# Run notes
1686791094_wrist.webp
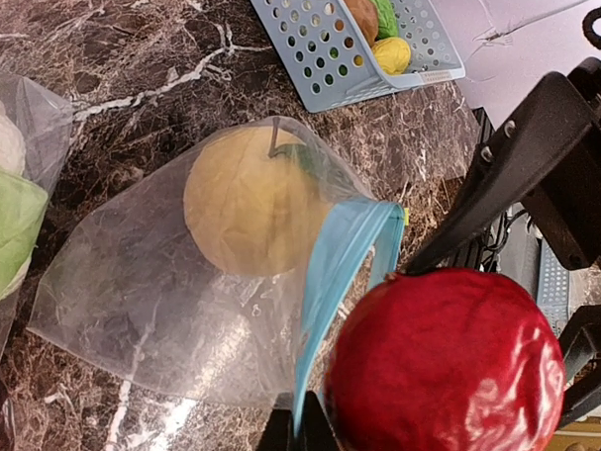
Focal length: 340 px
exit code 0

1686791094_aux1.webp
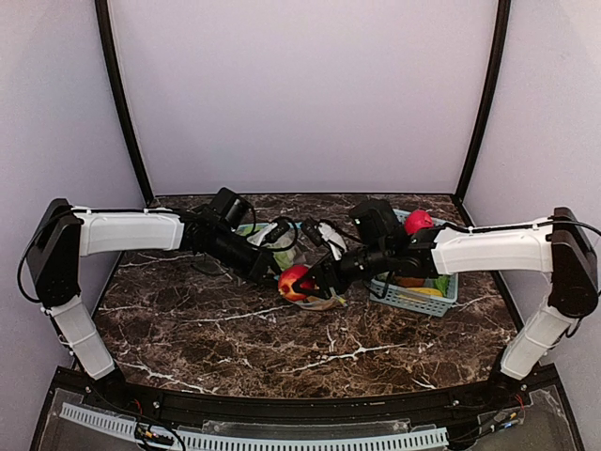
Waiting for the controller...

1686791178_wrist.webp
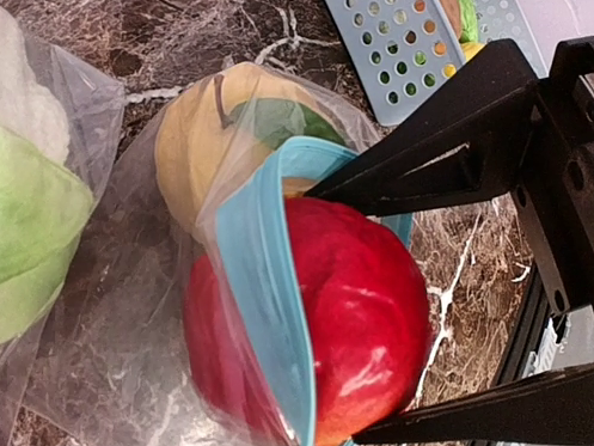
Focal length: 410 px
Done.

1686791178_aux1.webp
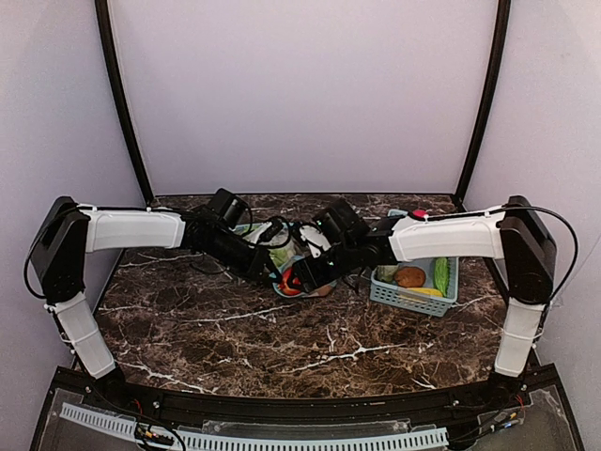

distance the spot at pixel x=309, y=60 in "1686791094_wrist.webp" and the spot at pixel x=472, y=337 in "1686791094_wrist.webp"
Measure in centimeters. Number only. 23.3
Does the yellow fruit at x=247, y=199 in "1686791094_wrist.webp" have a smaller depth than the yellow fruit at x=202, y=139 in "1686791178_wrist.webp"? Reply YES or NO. NO
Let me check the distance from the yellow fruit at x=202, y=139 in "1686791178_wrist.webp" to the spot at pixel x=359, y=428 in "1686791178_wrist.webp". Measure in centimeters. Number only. 9.2
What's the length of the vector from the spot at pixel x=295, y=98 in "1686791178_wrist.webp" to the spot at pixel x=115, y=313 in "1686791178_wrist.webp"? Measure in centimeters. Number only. 11.4
